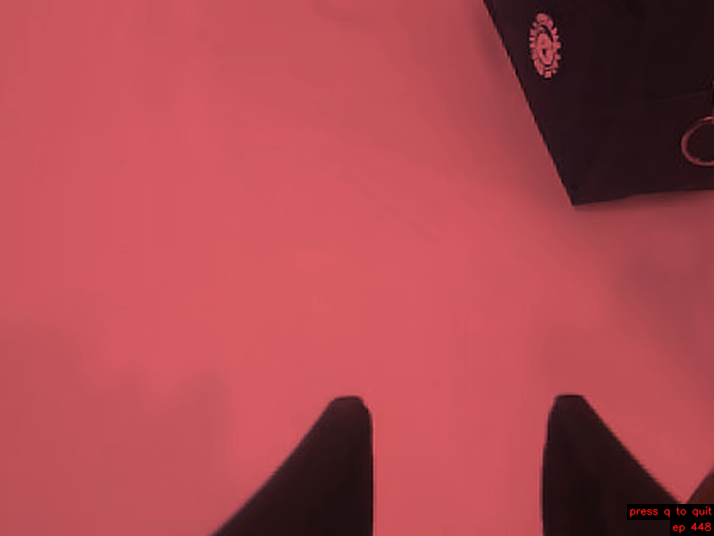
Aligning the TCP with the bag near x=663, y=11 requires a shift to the right.
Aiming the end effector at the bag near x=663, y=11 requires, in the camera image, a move up.
